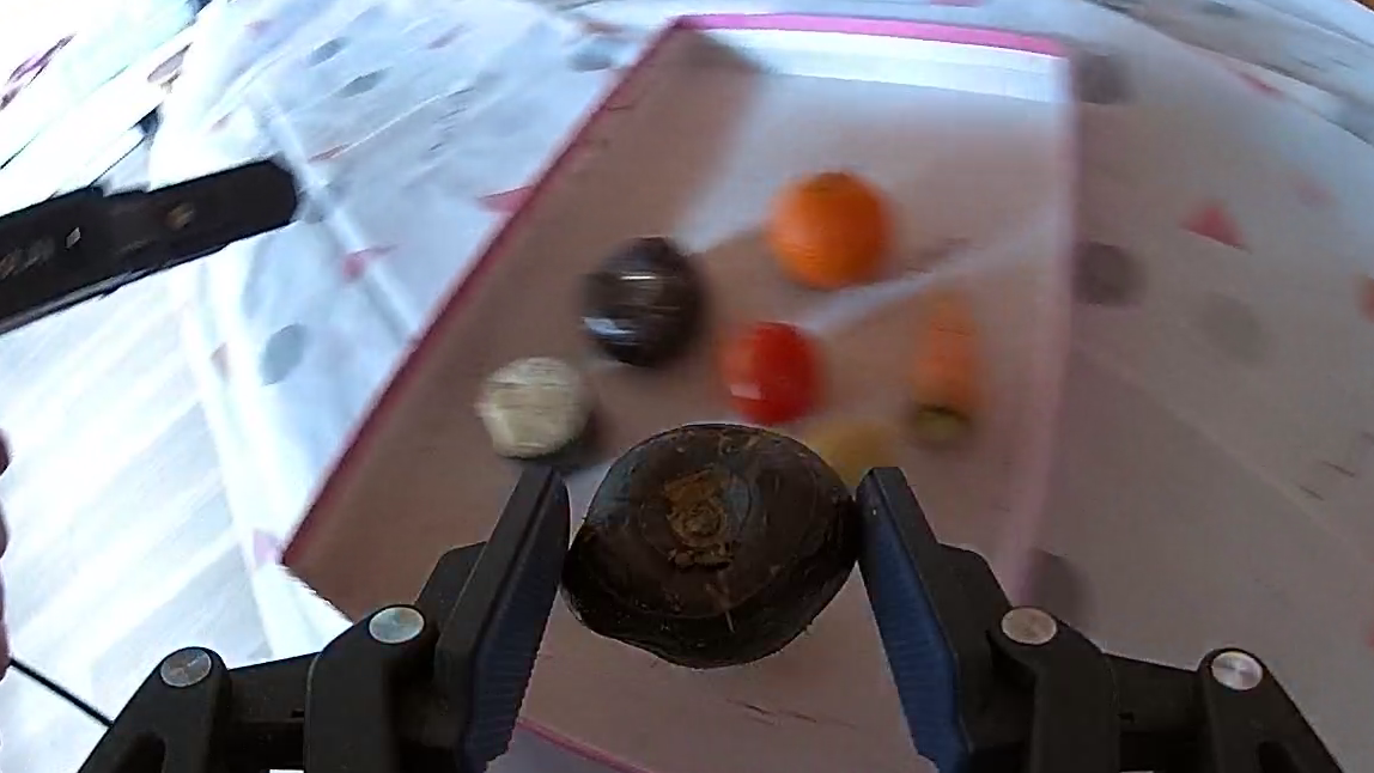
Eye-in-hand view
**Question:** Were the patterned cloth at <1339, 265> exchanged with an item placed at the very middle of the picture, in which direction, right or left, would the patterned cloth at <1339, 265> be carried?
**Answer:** left

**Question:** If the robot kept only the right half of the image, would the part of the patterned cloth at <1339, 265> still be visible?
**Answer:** yes

